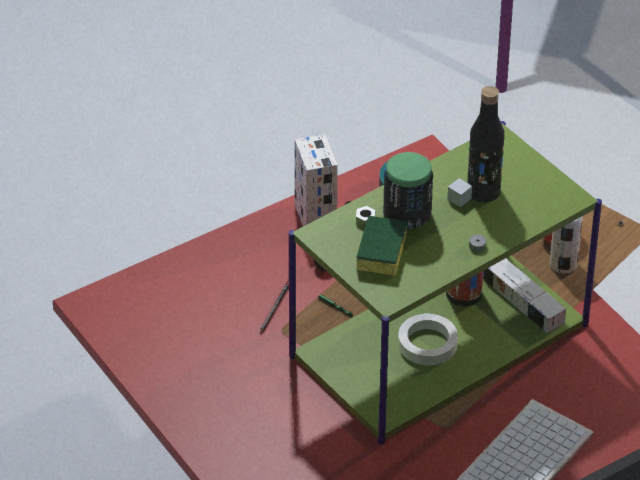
Operator: farther from camera: point (282,183) or the bottle @ (486,149)?
Robot: point (282,183)
Operator: Is point (448,43) in front of point (477,308), as seen from the camera? Yes or no?
Robot: No
Operator: Is the box @ (315,178) less than 10 m from the camera? Yes or no?
Robot: Yes
Operator: distance camera the jar @ (408,189)
(Unit: m) A rough figure will do. Number only.
Robot: 4.4
Operator: Looking at this photo, what's the depth of point (223,320), in m? A rough figure will do. Number only.
Robot: 4.7
Operator: Compute the depth of point (492,214) in camera coordinates. (Unit: m) A rough figure will do. Number only.
Robot: 4.5
Operator: Distance of point (486,449) from the lens, in m? A rough figure will do. Number only.
Robot: 4.5
Operator: the depth at point (401,350), in m? A rough figure will do. Number only.
Robot: 4.6
